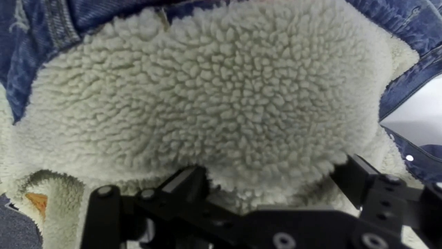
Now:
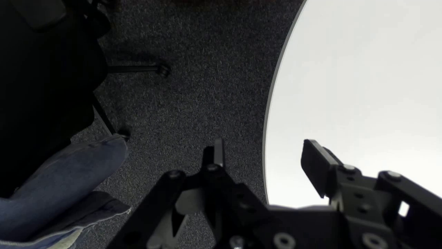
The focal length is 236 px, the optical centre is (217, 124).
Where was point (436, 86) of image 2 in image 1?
out of view
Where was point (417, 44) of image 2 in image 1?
out of view
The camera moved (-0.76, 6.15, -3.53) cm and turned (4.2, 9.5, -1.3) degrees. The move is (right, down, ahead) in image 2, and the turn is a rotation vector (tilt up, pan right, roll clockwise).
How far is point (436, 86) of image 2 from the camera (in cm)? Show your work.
Match in image 1: out of view, so can't triangulate
Depth ≈ 44.6 cm
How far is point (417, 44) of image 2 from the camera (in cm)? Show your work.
Match in image 1: out of view, so can't triangulate
Depth ≈ 42.9 cm
